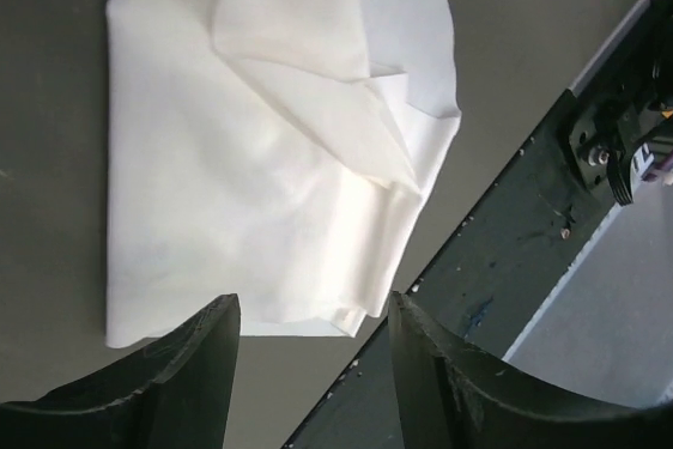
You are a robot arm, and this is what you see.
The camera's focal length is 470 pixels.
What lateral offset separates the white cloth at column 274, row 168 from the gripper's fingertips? Left 1.6cm.
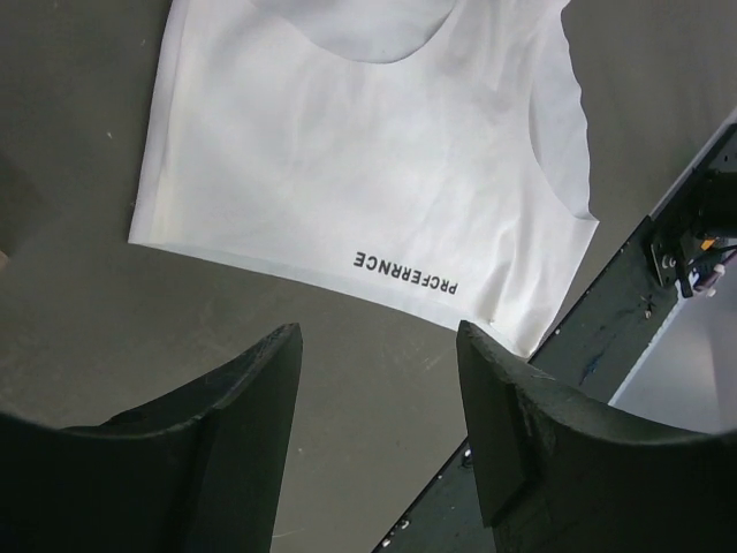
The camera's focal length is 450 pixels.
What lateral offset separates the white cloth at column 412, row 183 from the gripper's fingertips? Right 2.0cm.
